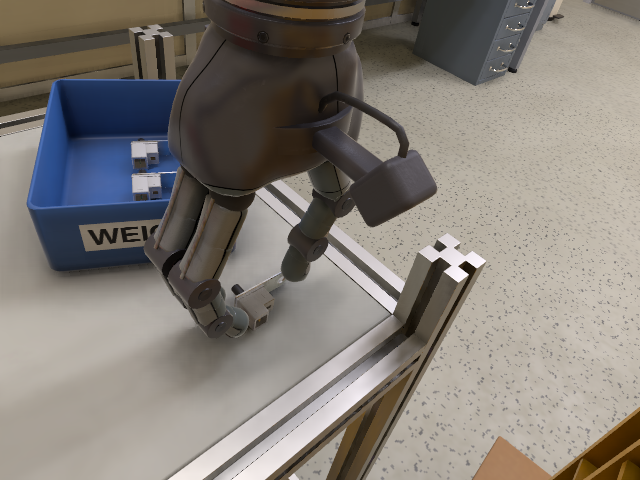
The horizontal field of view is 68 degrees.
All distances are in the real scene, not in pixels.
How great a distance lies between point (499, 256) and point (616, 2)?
136.08 inches

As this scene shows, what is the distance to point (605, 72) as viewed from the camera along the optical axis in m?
2.68

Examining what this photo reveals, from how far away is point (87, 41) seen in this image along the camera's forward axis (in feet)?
5.25

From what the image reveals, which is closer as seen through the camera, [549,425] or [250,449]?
[250,449]

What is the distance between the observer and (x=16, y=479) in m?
0.22

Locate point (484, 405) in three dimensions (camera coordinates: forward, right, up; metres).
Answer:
(1.028, 0.357, -0.360)

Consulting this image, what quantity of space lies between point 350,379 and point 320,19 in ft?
0.68

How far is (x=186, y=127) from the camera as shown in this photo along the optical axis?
0.569 ft

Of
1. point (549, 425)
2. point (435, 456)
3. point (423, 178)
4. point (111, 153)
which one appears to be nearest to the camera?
point (423, 178)

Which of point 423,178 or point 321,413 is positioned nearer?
point 423,178

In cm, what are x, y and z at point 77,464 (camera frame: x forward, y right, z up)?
(22.5, -11.5, -10.6)

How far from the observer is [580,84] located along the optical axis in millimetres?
2493

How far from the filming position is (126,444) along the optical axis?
23.4 cm

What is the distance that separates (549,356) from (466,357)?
0.712ft

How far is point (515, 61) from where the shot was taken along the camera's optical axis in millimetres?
2435

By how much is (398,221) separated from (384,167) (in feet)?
4.29

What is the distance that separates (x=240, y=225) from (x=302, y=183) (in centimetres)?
132.2

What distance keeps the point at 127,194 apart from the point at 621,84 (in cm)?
296.4

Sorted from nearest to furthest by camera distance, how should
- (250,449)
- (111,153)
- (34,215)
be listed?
(250,449), (34,215), (111,153)

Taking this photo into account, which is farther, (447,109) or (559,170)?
(447,109)

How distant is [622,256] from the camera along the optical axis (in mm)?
1479

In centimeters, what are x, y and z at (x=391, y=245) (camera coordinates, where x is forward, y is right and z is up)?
(136.1, 20.6, -1.6)

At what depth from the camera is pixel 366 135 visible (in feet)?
5.87
